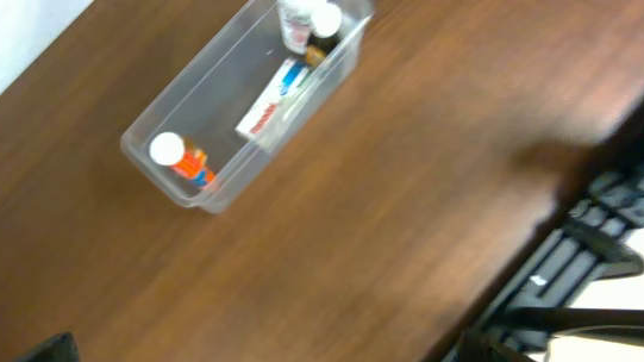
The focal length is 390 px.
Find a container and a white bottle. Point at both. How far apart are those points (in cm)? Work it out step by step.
Container: at (199, 108), depth ≈ 51.9 cm
White bottle: at (294, 31), depth ≈ 50.7 cm
Difference across the image ≈ 16.1 cm
Depth difference = 51.9 − 50.7 = 1.2 cm
Total distance = √(difference across the image² + depth difference²) = √(16.1² + 1.2²) = 16.1 cm
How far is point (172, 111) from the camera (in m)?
0.482
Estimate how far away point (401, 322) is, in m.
0.450
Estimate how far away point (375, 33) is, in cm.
54.1
